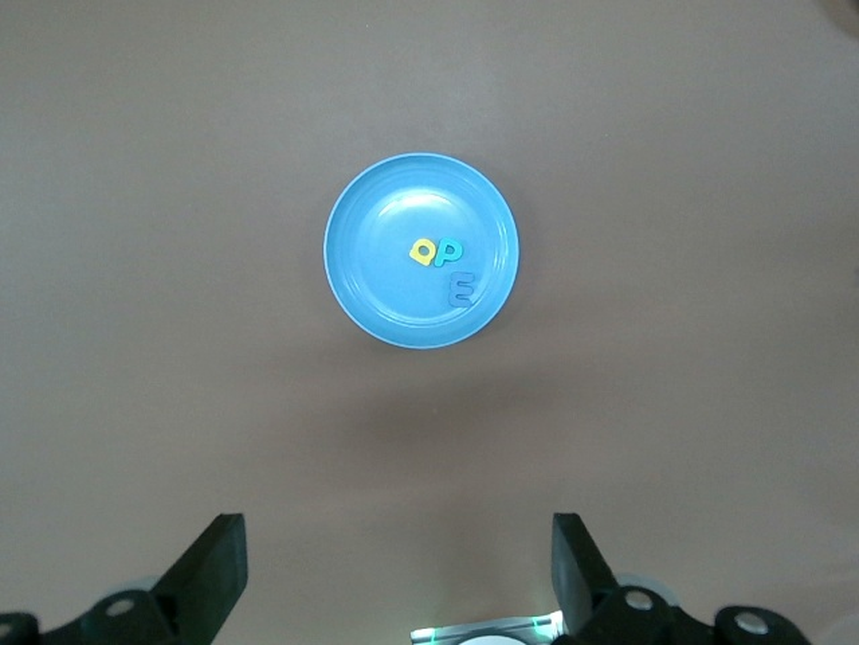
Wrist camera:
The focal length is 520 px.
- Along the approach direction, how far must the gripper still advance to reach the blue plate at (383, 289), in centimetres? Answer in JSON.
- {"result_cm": 39.5}
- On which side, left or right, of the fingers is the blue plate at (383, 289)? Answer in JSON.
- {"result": "left"}
